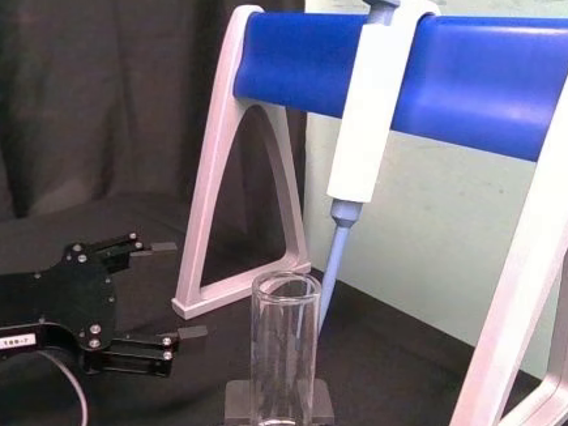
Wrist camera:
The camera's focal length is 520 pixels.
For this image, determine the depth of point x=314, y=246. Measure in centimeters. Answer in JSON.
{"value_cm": 101.3}

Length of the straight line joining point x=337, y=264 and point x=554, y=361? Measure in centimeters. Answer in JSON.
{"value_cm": 17.9}

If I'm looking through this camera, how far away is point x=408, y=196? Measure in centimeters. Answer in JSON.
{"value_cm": 84.0}

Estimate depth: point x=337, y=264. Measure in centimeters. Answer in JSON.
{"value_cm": 34.2}

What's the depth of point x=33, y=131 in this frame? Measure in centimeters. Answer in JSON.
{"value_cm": 66.3}

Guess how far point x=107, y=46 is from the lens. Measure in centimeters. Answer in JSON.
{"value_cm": 69.4}

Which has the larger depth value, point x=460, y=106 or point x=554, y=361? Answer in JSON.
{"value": "point x=554, y=361"}

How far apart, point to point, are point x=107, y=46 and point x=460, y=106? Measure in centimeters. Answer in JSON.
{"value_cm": 54.8}

